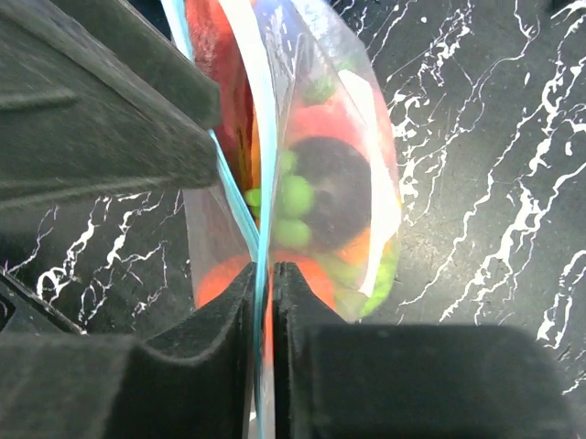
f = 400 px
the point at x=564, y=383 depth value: 32 centimeters
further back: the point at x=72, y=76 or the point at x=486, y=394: the point at x=72, y=76
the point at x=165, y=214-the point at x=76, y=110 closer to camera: the point at x=76, y=110
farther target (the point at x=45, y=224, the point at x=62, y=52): the point at x=45, y=224
